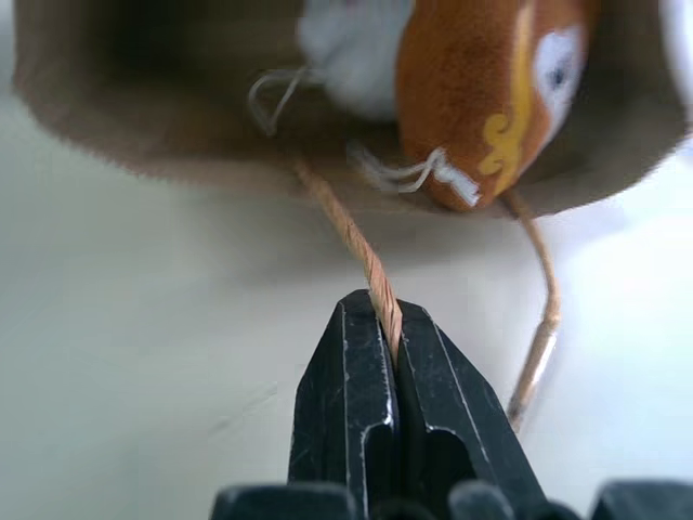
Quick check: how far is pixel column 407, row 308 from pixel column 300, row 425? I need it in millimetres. That's roughly 29 millimetres.
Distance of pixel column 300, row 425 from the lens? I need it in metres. I'd say 0.062 metres.
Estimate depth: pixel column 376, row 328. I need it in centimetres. It's roughly 7.3 centimetres from the lens.
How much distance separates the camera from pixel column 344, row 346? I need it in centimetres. It's roughly 6.9 centimetres from the lens.
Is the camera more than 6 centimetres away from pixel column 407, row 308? yep
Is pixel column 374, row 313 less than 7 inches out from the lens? yep
